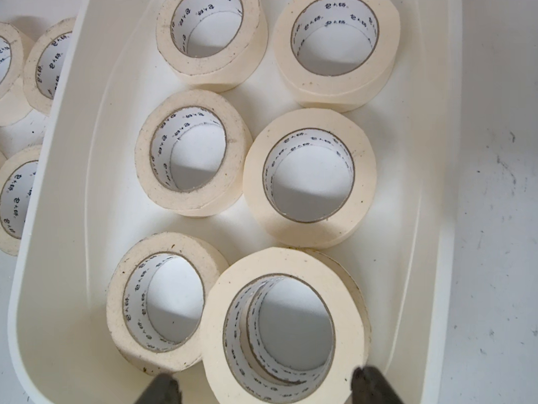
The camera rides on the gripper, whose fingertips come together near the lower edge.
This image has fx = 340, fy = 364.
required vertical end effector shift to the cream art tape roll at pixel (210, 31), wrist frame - up 7.7 cm
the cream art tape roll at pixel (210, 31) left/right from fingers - left 5.8 cm
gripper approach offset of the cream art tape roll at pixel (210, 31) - 37.0 cm
